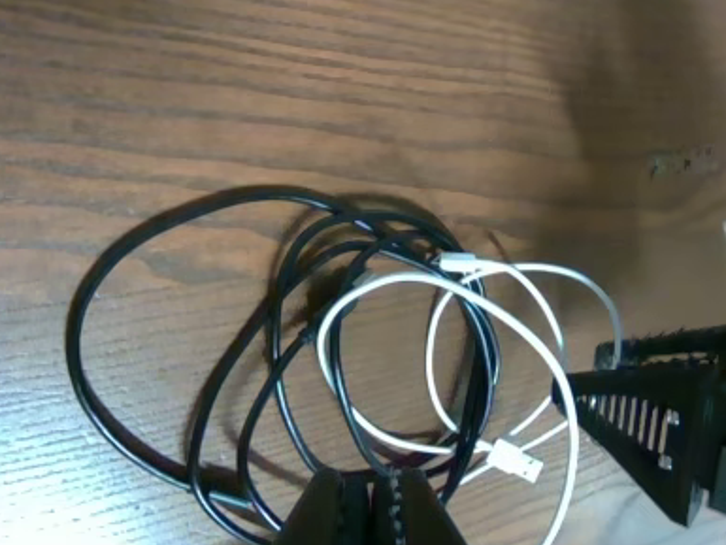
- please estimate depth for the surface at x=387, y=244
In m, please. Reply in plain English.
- The range from the camera to the surface at x=387, y=244 is 0.273 m.
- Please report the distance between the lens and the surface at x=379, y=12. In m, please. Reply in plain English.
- The range from the camera to the surface at x=379, y=12 is 0.266 m.
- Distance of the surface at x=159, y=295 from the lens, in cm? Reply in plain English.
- The estimated depth of the surface at x=159, y=295 from the camera is 22.8 cm.
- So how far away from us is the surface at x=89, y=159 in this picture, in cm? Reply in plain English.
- The camera sees the surface at x=89, y=159 at a depth of 21.1 cm.
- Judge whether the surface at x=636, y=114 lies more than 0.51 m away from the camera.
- Nope.
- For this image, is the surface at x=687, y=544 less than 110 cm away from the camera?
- Yep.
